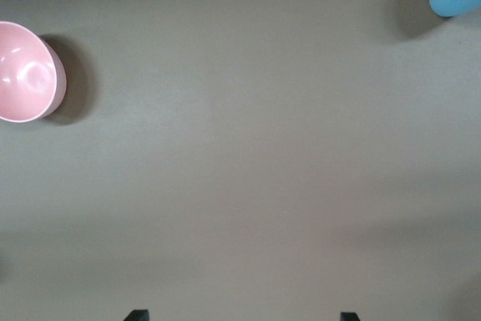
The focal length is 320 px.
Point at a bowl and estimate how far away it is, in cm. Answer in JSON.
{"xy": [32, 71], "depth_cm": 49.5}
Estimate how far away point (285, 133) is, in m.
0.503
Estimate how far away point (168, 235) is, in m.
0.555
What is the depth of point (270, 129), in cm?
50.3
